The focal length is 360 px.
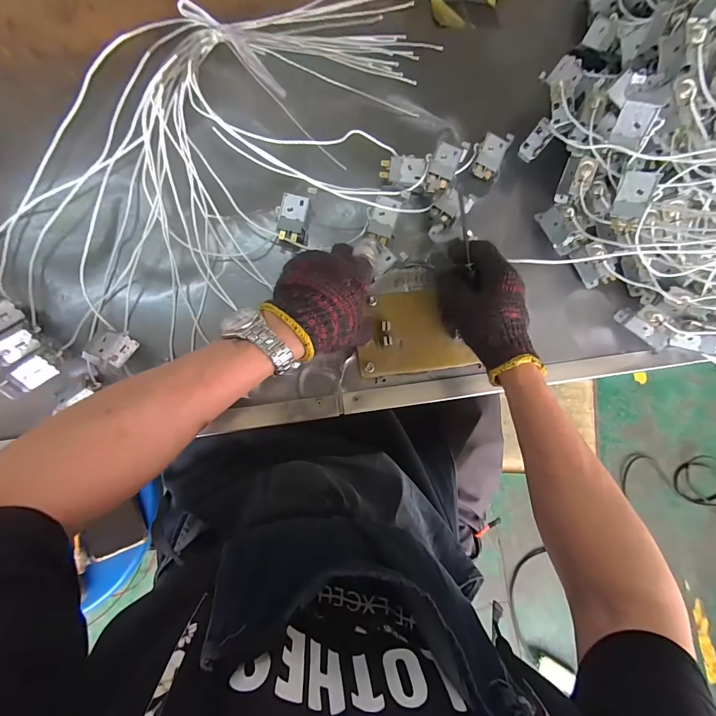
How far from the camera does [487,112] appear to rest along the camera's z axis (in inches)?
19.25

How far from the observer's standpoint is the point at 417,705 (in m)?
0.196

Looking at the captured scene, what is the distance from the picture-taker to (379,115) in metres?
0.479

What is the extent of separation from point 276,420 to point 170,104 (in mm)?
387

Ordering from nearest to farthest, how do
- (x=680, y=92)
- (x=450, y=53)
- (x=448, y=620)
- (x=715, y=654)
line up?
(x=448, y=620)
(x=680, y=92)
(x=450, y=53)
(x=715, y=654)

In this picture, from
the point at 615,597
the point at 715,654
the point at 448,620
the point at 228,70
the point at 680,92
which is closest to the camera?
the point at 448,620

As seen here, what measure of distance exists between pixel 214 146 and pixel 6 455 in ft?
1.284

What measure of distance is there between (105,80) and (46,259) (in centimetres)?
21.6

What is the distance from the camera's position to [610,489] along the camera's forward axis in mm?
302

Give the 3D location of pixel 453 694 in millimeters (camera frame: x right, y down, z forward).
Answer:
(54, 192, 204)

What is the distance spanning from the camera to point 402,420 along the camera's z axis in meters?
0.576

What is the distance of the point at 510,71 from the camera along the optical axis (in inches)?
19.24

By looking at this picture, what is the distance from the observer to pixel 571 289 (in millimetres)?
479

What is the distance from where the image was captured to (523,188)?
50.6cm

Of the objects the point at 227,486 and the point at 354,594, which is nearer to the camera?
the point at 354,594

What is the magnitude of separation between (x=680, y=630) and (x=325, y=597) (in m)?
0.259

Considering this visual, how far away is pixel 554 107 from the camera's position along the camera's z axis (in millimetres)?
438

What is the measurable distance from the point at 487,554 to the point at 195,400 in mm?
1281

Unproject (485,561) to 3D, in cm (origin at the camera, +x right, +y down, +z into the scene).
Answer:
(43.5, 69.2, 122.1)

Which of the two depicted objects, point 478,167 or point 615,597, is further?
point 478,167

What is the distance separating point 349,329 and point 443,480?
29.2 cm

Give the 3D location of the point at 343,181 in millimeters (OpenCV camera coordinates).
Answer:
(-18, -217, 441)

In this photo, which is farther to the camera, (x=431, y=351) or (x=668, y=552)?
(x=668, y=552)
